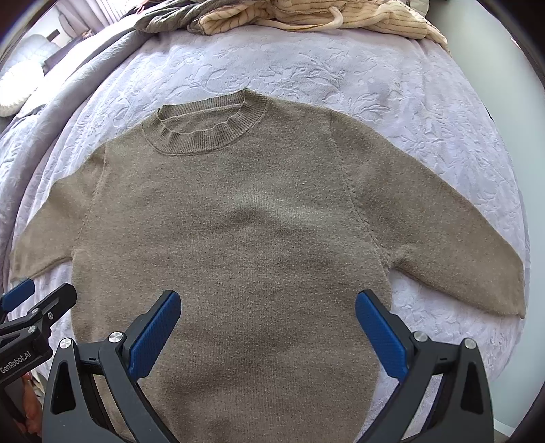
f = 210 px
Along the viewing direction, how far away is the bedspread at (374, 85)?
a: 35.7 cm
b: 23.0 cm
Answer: b
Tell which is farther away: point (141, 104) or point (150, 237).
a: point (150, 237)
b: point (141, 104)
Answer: b
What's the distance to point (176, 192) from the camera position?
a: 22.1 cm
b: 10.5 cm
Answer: a
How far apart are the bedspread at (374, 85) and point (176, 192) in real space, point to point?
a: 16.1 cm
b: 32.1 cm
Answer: b
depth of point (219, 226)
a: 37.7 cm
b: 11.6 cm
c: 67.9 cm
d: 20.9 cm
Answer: d
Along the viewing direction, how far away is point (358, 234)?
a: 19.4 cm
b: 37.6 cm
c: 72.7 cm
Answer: a
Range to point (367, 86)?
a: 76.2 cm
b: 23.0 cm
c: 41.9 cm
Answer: b
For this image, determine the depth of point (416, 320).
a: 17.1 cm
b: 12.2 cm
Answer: a
